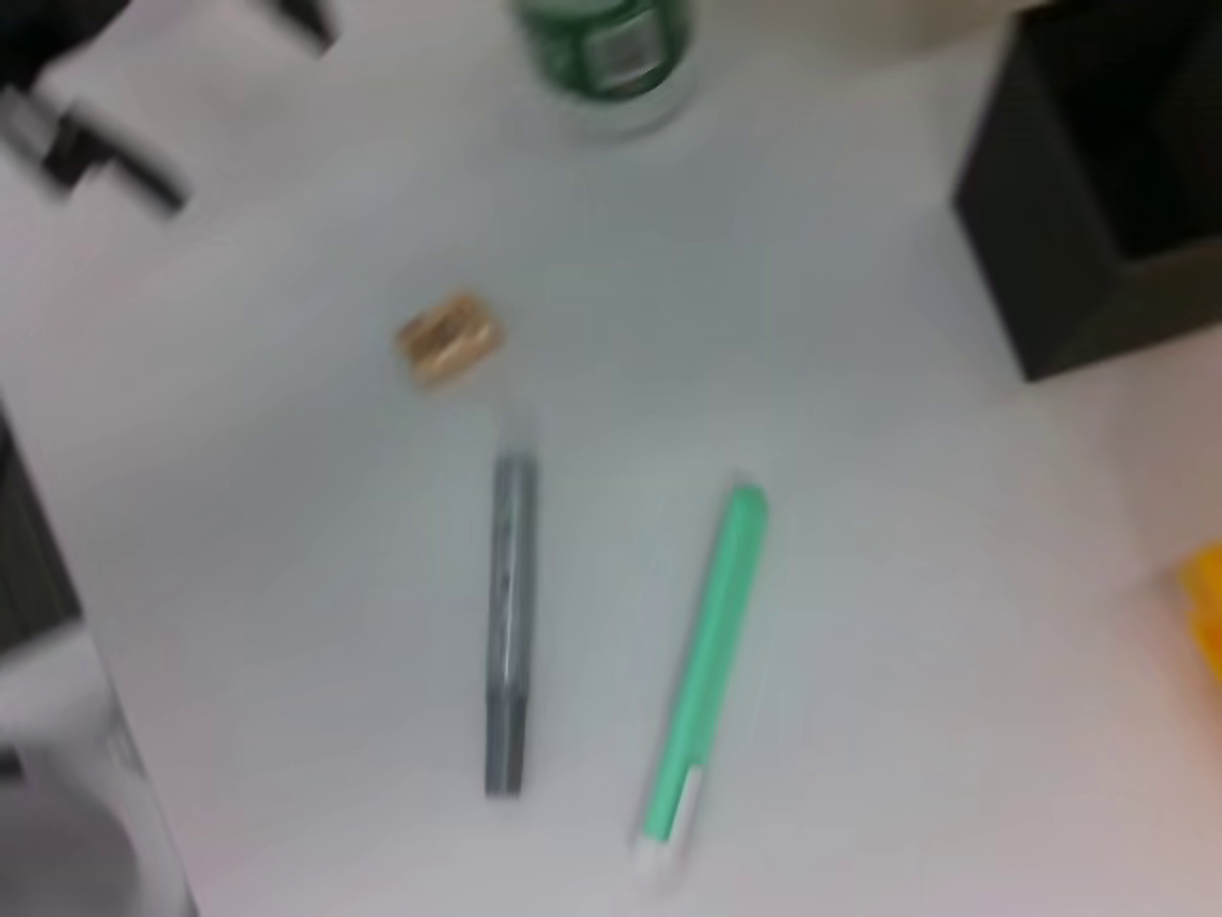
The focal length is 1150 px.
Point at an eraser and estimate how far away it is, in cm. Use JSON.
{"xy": [449, 339], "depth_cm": 39.9}
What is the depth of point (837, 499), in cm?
38.0
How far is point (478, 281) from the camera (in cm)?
41.4
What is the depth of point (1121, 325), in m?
0.334
